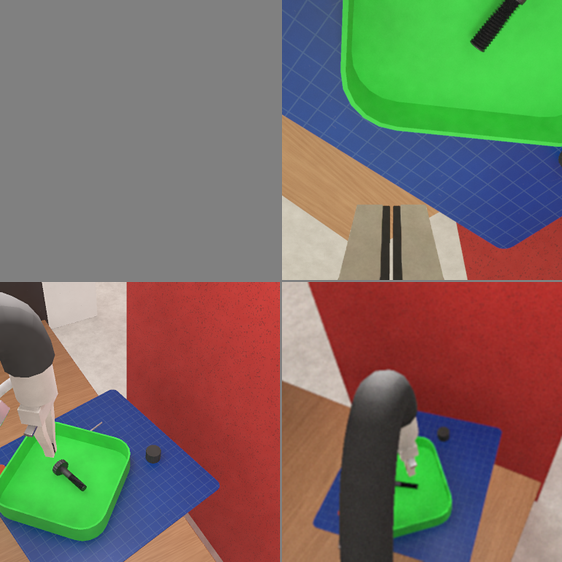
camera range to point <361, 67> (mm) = 310
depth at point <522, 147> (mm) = 382
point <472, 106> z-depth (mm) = 343
